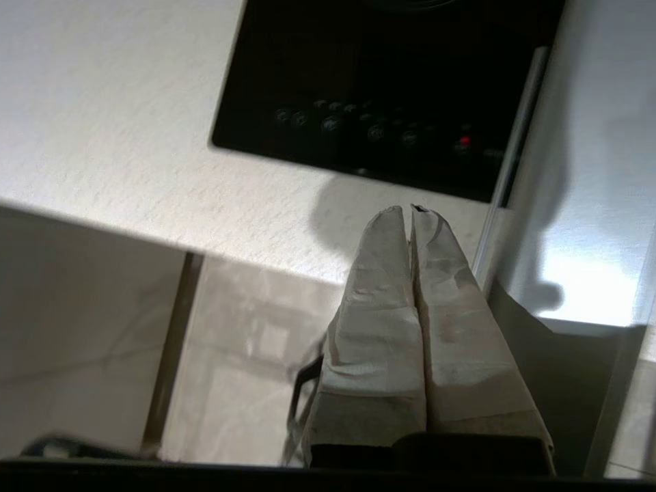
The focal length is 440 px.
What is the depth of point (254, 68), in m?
0.427
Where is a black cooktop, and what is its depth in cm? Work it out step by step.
Pixel: (372, 89)
Edges: (235, 41), (518, 100)
Span in pixels = sqrt((518 - 235)^2 + (100 - 41)^2) = 289 px
Physical span: about 27.4 cm
Distance from the camera = focal length * physical span / span in pixels = 440 * 27.4 / 289 = 41.7 cm
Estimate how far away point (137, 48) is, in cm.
46.2
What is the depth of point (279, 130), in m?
0.418
